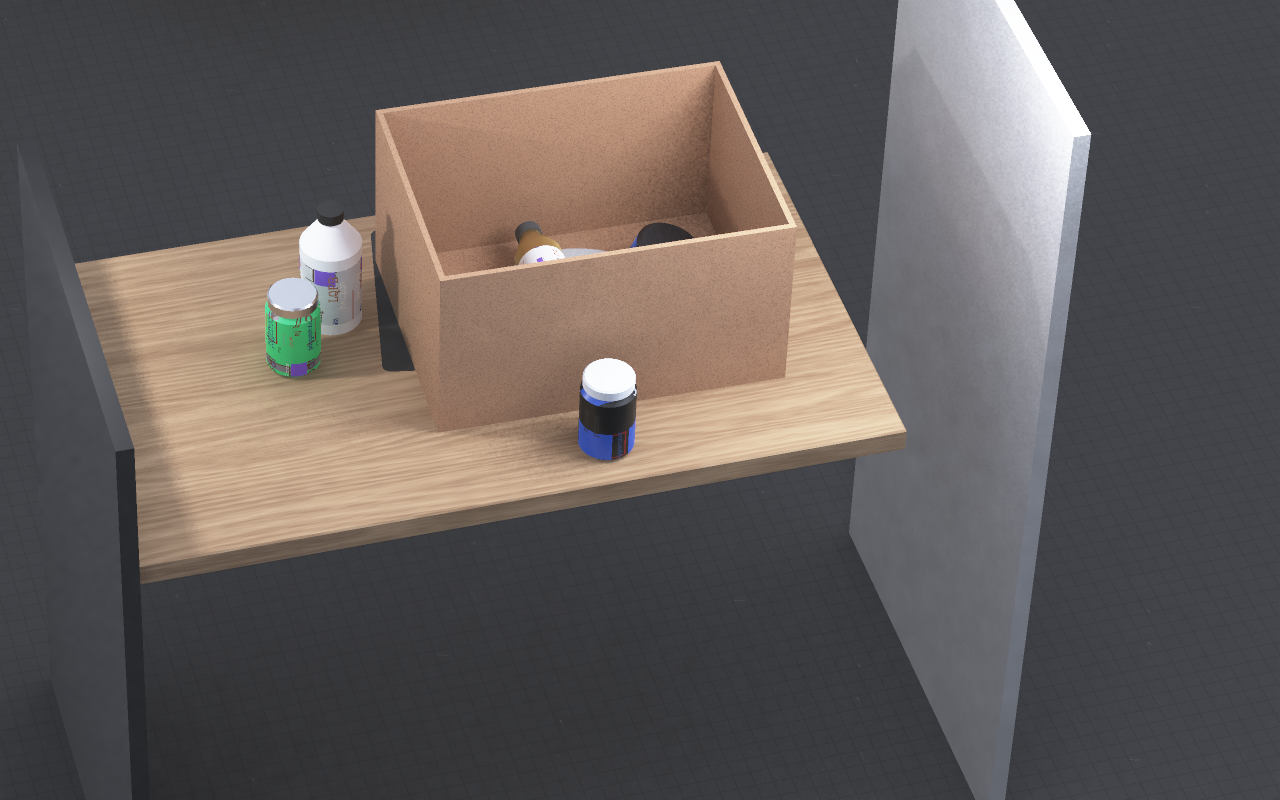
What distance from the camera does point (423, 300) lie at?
5.253 meters

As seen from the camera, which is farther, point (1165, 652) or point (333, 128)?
point (333, 128)

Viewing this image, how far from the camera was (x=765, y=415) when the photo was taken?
5331mm

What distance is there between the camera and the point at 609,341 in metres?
5.269

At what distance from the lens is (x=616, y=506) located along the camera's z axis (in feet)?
20.303

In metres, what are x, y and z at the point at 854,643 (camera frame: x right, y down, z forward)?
(0.269, 0.305, 6.019)

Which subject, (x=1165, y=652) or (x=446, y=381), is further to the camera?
(x=1165, y=652)

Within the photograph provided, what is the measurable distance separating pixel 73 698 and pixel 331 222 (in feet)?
2.492

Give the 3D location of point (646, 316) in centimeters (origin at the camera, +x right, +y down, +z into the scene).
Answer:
(0.7, -9.1, 525.9)

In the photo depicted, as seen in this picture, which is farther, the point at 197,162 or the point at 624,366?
the point at 197,162

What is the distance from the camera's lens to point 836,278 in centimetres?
654.0

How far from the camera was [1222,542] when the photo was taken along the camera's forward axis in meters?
6.181

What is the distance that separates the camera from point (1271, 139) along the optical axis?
680.1cm

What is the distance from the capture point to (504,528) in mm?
6150

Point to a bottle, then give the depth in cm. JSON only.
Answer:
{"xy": [333, 267], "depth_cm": 533.6}

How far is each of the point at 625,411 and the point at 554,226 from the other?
0.388 m

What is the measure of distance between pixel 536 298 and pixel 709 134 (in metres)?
0.411

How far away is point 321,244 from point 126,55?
5.229ft
